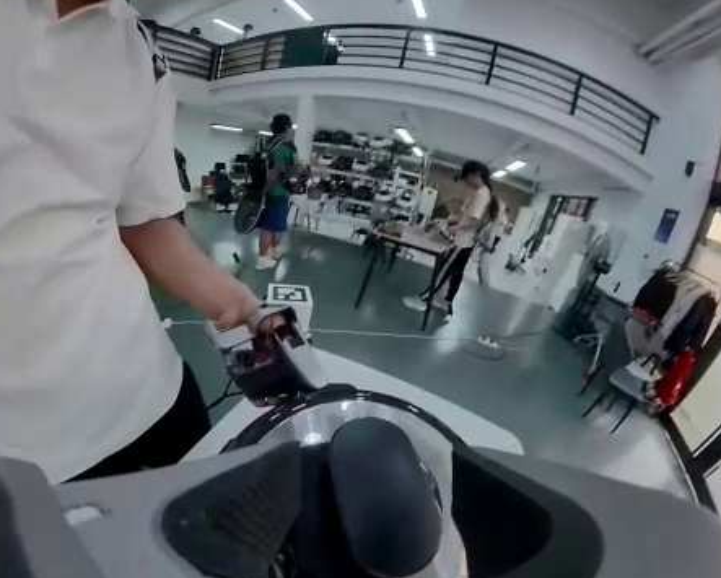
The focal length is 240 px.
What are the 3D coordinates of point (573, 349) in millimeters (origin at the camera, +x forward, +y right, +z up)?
(2483, 2754, -688)

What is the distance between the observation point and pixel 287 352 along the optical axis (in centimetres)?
28.4

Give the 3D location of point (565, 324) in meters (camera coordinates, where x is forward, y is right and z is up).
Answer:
(2.943, 3.018, -0.433)

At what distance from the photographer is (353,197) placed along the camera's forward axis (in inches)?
176.77

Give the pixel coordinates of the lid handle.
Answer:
(378, 469)

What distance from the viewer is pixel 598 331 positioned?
2541mm

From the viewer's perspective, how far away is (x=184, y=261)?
33.5 centimetres

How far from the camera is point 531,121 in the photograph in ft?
9.56

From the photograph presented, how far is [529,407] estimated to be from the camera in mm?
1544

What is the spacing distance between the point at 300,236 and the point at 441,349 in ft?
11.10

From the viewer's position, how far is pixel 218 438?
0.37 m

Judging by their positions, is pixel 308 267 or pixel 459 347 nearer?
pixel 459 347

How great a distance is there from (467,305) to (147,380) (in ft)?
10.54

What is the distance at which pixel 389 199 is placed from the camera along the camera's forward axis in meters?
4.21

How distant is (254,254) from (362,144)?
251.5cm

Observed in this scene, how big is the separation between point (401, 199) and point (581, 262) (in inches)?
129.67

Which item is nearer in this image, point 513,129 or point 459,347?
point 459,347

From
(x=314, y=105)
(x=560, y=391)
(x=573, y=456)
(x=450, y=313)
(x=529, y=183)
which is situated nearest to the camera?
(x=573, y=456)
